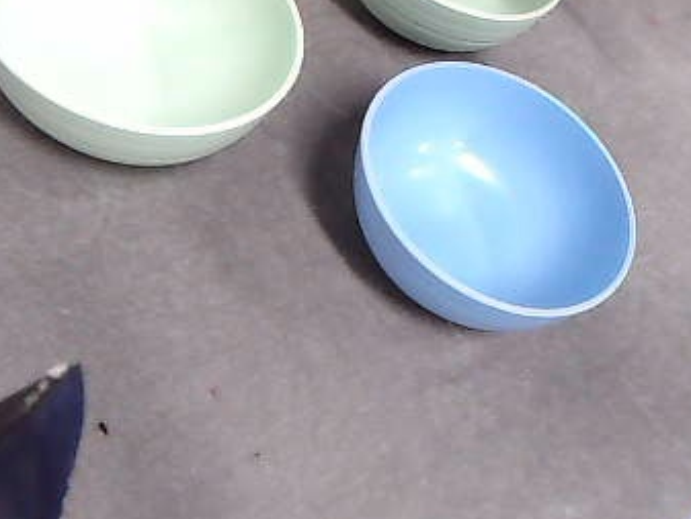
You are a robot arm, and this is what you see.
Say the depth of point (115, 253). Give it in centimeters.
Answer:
39.2 cm
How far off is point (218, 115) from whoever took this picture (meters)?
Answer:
0.421 m
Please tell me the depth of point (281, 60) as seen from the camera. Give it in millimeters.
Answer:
414 mm
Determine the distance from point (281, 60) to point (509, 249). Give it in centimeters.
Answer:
14.4 cm
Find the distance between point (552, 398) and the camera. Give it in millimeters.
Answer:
432 mm
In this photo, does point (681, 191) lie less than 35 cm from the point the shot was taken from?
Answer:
No
